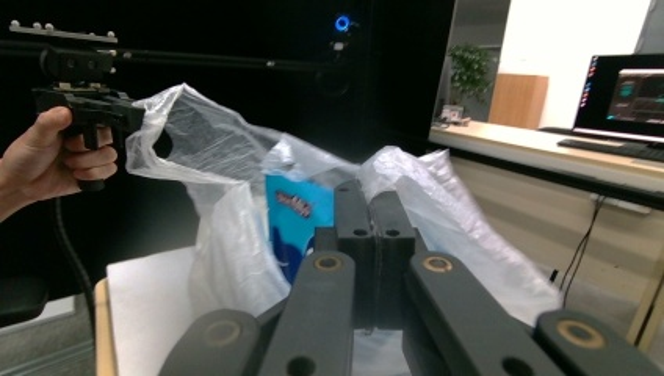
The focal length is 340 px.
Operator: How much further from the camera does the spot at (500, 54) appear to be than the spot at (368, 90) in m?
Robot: 3.20 m
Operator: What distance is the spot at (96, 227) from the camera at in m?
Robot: 1.29 m
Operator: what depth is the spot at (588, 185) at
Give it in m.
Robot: 1.01 m
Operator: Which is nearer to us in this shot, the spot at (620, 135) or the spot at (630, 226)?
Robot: The spot at (630, 226)
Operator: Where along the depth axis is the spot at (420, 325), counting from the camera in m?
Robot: 0.07 m
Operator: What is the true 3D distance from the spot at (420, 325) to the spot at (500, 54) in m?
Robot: 5.78 m
